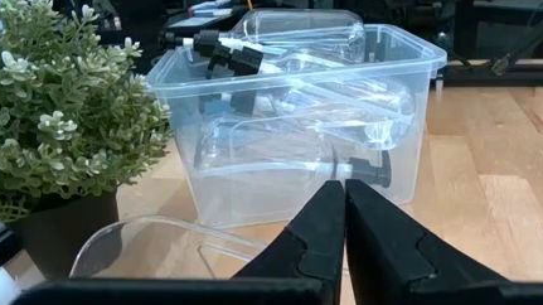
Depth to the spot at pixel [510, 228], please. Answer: 13.7 in
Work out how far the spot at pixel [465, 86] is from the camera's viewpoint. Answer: 26.9 in
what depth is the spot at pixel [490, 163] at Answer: 17.7 in
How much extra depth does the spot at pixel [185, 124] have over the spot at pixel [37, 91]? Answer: 2.9 in
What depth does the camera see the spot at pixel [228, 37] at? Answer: 16.8 in
